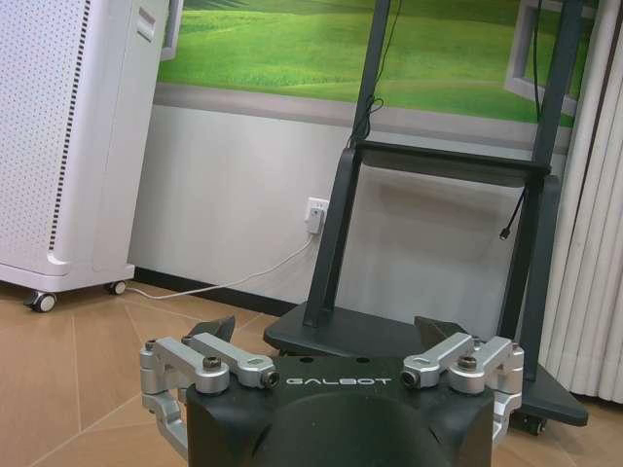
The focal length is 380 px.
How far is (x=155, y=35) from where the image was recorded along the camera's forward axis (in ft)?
3.83

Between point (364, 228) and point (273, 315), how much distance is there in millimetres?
447

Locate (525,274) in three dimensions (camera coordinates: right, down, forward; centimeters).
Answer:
(60.7, 10.7, 104.9)

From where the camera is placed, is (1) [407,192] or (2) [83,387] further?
(1) [407,192]

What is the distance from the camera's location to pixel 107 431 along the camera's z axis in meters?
0.57

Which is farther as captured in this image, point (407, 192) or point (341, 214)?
point (407, 192)

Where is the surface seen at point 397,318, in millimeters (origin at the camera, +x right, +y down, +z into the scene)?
(306, 276, 1276)

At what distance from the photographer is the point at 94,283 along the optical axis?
44.00 inches

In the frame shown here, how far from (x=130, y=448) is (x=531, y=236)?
1.05 meters

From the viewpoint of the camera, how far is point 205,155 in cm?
141.7

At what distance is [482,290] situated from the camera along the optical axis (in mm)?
1218

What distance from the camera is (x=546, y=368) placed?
1036 mm

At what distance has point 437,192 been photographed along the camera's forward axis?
124.1cm

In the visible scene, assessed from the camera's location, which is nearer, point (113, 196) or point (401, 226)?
point (113, 196)

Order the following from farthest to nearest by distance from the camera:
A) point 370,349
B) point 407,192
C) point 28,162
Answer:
point 407,192
point 28,162
point 370,349

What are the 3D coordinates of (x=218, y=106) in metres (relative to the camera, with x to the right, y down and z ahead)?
(-0.323, -0.480, 1.402)

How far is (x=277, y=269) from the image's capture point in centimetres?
136.2

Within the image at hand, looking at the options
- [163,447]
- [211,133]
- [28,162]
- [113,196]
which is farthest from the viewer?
[211,133]

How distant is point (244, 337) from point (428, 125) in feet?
2.90

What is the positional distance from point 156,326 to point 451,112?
1.11 metres

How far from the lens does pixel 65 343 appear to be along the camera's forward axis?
2.732ft

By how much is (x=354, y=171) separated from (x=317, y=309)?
441 mm

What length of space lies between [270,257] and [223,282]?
0.21 metres
